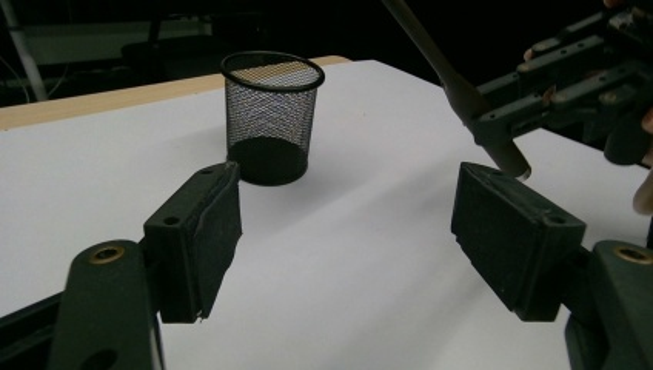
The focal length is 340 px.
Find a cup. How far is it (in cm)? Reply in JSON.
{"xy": [265, 119], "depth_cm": 27.6}
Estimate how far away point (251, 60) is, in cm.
31.4
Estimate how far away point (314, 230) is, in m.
0.281
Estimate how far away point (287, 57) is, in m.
0.323
